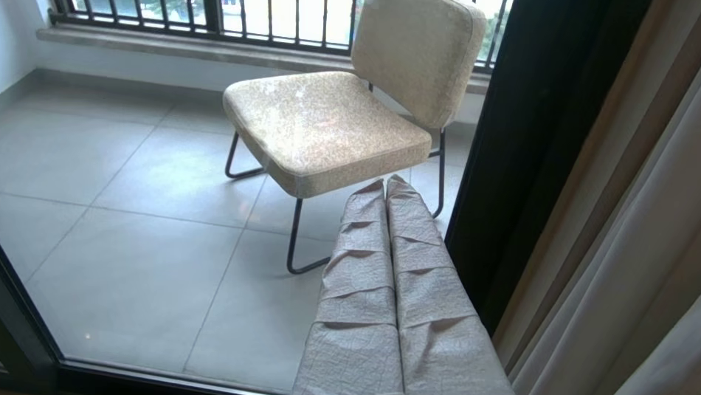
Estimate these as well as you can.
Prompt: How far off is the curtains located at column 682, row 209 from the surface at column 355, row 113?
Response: 126.8 cm

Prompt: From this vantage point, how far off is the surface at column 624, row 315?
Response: 44.5 cm

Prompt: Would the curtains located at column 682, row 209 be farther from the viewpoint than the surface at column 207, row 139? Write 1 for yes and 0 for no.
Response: 0

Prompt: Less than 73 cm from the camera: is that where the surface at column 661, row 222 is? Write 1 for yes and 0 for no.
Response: 1

